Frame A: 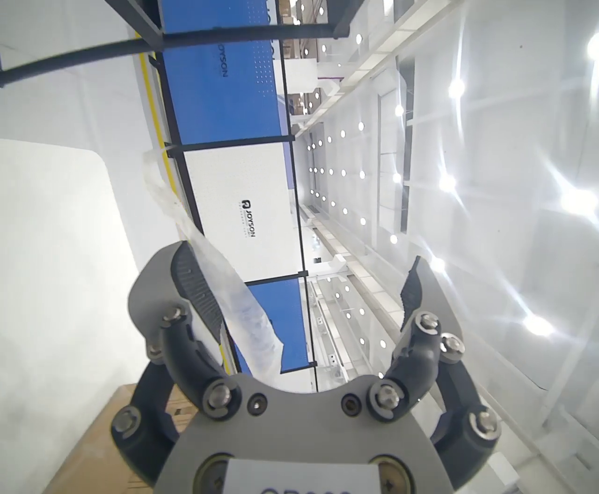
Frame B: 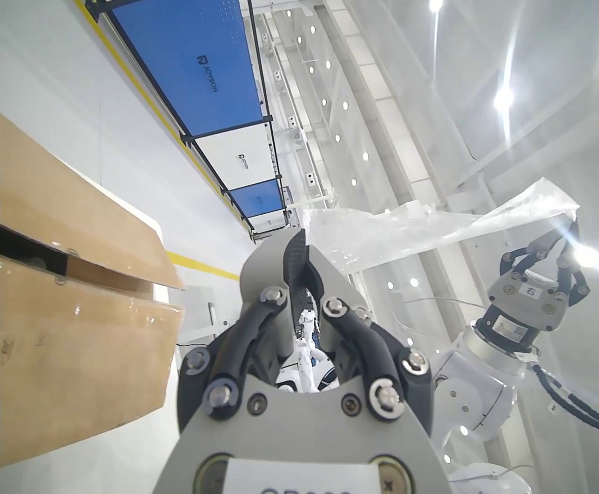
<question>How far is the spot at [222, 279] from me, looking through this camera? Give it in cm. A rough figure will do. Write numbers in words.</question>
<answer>two hundred ninety-eight centimetres</answer>
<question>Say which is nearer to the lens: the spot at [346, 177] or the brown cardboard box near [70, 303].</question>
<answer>the brown cardboard box near [70, 303]</answer>
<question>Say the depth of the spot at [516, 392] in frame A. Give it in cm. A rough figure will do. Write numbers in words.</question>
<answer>six hundred three centimetres</answer>
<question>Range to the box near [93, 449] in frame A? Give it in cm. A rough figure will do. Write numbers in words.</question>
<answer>twenty-five centimetres</answer>
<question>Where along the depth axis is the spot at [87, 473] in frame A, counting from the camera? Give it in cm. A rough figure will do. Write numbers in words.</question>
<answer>twenty-two centimetres</answer>
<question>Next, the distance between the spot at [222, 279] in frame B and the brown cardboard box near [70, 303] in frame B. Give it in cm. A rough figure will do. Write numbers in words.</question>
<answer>two hundred ninety-nine centimetres</answer>
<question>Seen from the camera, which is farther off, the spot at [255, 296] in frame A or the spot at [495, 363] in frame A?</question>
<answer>the spot at [495, 363] in frame A</answer>
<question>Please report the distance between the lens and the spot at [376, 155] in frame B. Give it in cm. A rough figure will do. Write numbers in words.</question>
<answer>eight hundred fifty-nine centimetres</answer>
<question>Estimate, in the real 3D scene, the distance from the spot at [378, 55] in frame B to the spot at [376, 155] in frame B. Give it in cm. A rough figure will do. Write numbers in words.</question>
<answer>three hundred fifty-nine centimetres</answer>
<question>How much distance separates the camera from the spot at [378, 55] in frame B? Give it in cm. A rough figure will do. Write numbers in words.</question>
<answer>seven hundred eighty-nine centimetres</answer>
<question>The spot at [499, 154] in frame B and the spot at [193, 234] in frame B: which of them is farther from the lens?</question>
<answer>the spot at [499, 154] in frame B</answer>
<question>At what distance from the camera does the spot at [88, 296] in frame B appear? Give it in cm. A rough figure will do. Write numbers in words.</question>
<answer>eighteen centimetres</answer>
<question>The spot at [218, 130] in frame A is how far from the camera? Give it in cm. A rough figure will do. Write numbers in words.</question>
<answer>two hundred centimetres</answer>
